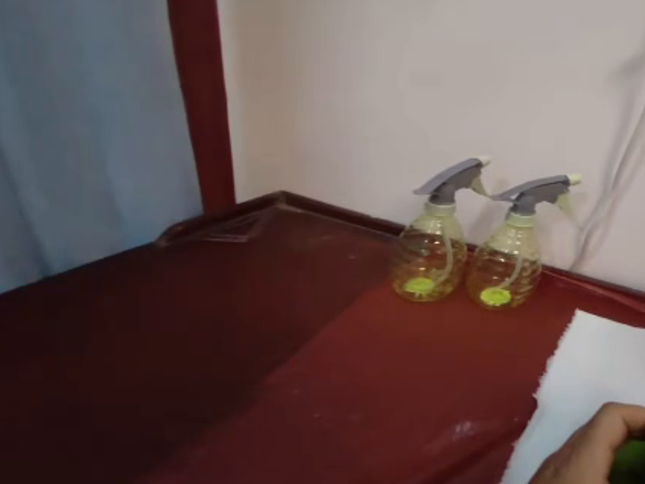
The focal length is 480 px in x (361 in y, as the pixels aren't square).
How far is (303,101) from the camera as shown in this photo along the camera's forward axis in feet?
2.056

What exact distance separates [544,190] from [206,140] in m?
0.479

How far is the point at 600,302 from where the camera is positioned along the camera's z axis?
483 millimetres

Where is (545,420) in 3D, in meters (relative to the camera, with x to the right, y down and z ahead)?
(0.162, 0.188, 0.363)

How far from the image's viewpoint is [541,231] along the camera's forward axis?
0.529 metres

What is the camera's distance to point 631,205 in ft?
1.426

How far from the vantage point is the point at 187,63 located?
0.682m

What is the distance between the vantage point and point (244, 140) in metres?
0.736

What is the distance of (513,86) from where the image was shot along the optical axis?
17.68 inches

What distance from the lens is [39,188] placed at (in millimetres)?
572

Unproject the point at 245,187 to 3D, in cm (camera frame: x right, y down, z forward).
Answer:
(-9.6, -10.2, 79.1)

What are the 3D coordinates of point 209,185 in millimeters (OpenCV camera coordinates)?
(-136, -104, 786)

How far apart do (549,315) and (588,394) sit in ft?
0.405

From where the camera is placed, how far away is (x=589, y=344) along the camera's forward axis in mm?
433
